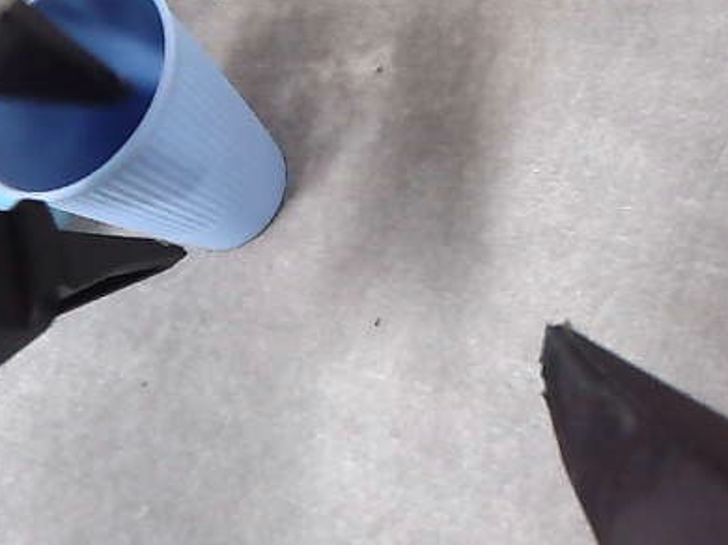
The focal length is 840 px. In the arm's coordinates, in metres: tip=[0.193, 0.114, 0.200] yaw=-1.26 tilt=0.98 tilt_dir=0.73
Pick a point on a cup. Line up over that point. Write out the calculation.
Cup: pixel (196, 178)
Going straight down, the gripper lands at: (557, 486)
Gap right in the picture ≈ -0.083 m
Gap up in the picture ≈ 0.092 m
Picture right, in the arm's axes = (cos(yaw), sin(yaw)) = (cos(-1.26), sin(-1.26)) = (0.306, -0.952)
Picture up, in the arm's axes = (-sin(yaw), cos(yaw)) = (0.952, 0.306)
Move = gap right · picture right + gap up · picture up = -0.083 · (0.306, -0.952) + 0.092 · (0.952, 0.306) = (0.062, 0.107) m
New position = tip + move = (0.193, 0.114) + (0.062, 0.107) = (0.255, 0.221) m
Length of the move = √(0.062² + 0.107²) = 0.124 m
Already lined up (within 0.02 m)? 0.124 ≥ 0.02, so no
